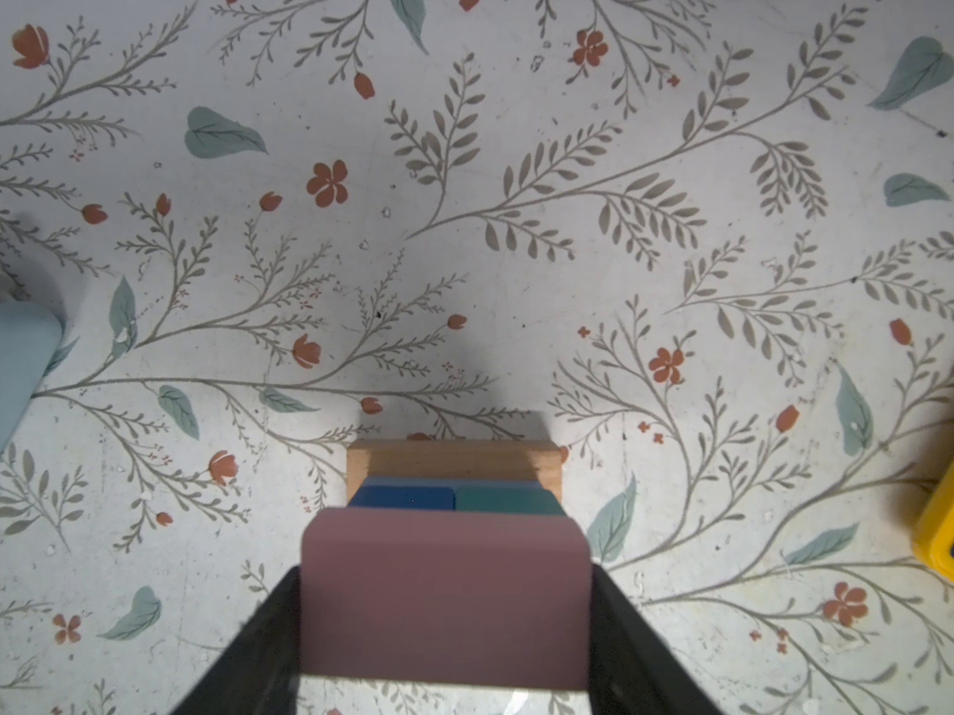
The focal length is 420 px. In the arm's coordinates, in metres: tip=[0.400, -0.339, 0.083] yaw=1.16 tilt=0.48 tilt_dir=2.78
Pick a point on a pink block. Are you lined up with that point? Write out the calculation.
Pink block: at (443, 559)
Where the gripper would land: (439, 593)
Offset right in the picture ≈ 0.002 m
Offset up in the picture ≈ 0.011 m
Picture right, in the arm's axes = (cos(yaw), sin(yaw)) = (cos(1.16), sin(1.16)) = (0.399, 0.917)
Picture up, in the arm's axes = (-sin(yaw), cos(yaw)) = (-0.917, 0.399)
Move = offset right × picture right + offset up × picture up = 0.002 × (0.399, 0.917) + 0.011 × (-0.917, 0.399) = (-0.009, 0.006) m
New position = tip + move = (0.400, -0.339) + (-0.009, 0.006) = (0.391, -0.333) m
Distance to move = √((-0.009)² + 0.006²) = 0.011 m
Lined up (within 0.02 m)? 0.011 < 0.02, so yes
